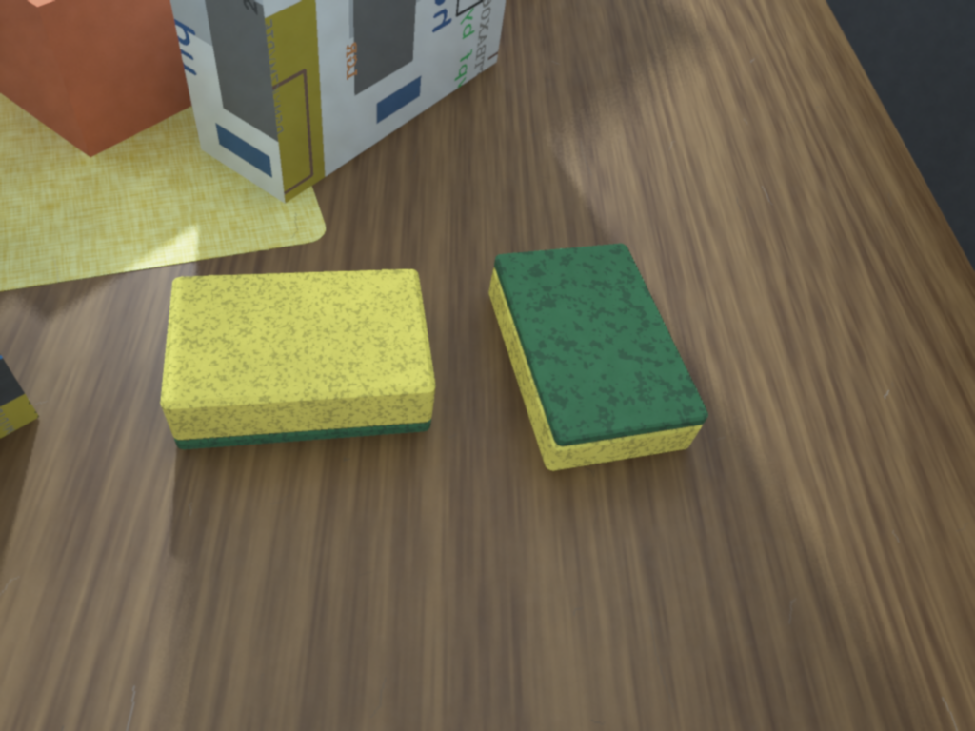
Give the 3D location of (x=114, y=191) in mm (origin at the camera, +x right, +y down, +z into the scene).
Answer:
(-174, -81, 357)

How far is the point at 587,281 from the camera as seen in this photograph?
0.33 m

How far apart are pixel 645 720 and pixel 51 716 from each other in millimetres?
181

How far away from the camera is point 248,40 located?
0.31 meters

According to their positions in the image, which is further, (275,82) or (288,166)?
(288,166)

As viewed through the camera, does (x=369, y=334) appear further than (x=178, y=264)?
No

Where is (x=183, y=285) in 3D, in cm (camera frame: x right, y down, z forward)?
(-11.6, -3.1, 29.1)

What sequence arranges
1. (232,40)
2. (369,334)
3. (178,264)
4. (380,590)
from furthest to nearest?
(178,264) > (232,40) > (369,334) > (380,590)

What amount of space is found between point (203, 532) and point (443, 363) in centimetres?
11.4

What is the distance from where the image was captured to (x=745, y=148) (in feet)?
1.45

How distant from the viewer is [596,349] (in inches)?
11.99

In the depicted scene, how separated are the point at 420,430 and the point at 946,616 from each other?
20.7 cm

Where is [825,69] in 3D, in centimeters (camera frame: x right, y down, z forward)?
(22.3, -19.6, 50.7)

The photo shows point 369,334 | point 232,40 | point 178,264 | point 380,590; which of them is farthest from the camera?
point 178,264

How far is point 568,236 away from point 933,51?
0.842 feet

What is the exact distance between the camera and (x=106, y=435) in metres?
0.28

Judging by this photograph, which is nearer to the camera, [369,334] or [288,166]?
[369,334]

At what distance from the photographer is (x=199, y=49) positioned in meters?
0.33

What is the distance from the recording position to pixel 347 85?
35.5 cm

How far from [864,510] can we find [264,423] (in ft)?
0.77

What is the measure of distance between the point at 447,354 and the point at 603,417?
0.250ft

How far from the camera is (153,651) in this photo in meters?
0.24

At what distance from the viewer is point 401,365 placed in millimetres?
281
